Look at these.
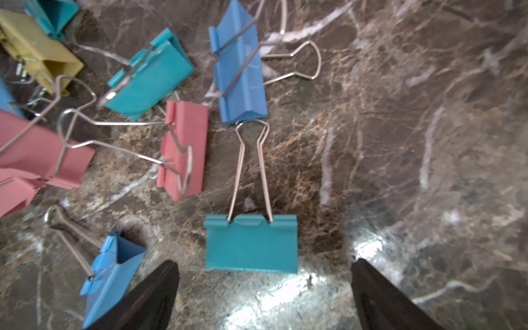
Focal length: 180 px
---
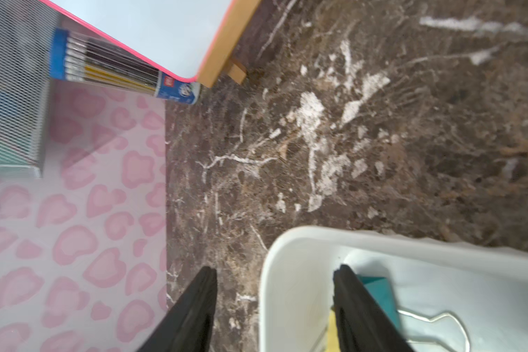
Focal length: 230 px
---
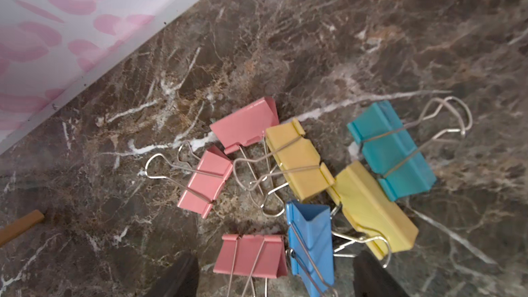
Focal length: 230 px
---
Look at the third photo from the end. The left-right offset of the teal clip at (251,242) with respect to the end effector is 0.6 cm left.
